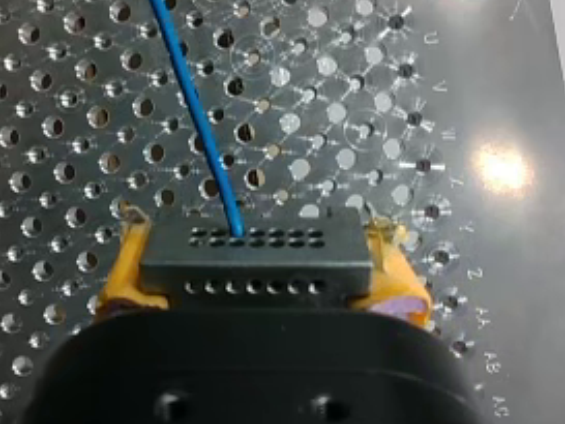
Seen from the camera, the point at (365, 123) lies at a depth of 10.8 inches.
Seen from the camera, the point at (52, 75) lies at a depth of 10.6 inches.
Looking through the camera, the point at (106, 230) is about 11.0 inches away.
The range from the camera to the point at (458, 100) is 10.8 inches.
